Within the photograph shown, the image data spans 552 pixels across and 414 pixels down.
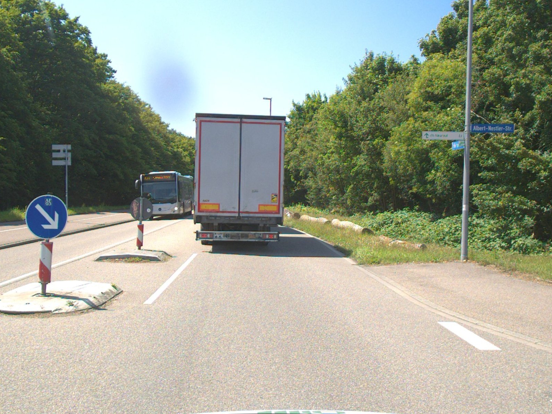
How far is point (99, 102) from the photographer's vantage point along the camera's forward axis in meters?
52.4

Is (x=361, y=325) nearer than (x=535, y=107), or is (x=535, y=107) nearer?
(x=361, y=325)

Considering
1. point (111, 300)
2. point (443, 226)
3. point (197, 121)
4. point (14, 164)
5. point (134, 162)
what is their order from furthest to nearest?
point (134, 162), point (14, 164), point (443, 226), point (197, 121), point (111, 300)

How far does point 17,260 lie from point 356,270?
8.45 meters

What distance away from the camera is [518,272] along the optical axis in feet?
36.4

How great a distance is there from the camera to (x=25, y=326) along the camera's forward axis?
677 cm

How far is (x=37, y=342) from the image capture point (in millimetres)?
5941

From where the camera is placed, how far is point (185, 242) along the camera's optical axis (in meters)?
19.1

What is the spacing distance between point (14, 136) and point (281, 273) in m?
36.1

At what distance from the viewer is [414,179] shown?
30501 mm

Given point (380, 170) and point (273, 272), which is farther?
point (380, 170)

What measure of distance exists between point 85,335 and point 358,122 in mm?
33417

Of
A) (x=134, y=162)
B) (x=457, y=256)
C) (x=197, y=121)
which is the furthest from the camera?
(x=134, y=162)

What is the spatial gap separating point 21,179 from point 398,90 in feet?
99.6

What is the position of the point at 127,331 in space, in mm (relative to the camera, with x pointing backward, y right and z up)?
(-6459, -1723, -1374)

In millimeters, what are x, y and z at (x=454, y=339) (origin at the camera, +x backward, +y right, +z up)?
(-6382, 2042, -1439)

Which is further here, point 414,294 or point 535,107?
point 535,107

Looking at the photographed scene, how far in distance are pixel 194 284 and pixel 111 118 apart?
48.0 metres

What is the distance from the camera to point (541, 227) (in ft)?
62.1

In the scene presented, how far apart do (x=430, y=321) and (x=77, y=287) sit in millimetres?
5190

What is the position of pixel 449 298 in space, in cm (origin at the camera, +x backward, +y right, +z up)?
(-893, 276, -139)

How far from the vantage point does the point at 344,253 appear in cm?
1640

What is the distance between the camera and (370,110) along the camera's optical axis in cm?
3571
